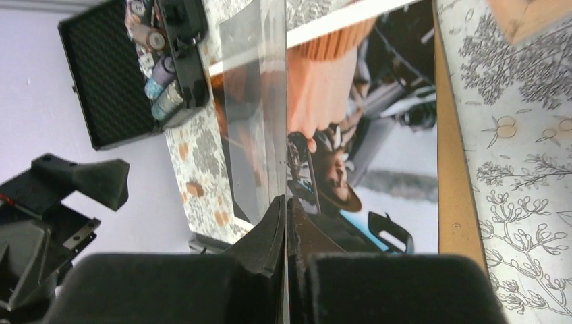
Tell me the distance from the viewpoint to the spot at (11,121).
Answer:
About 27.5 in
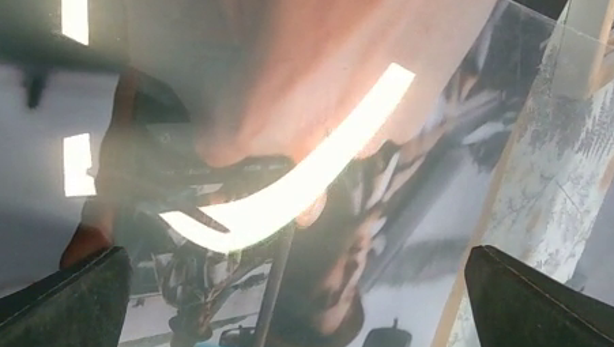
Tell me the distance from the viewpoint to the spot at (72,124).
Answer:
About 5.2 in
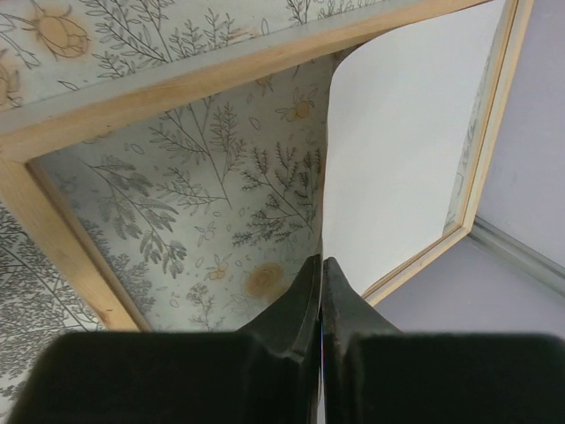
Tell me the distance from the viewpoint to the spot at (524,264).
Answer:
About 20.1 in
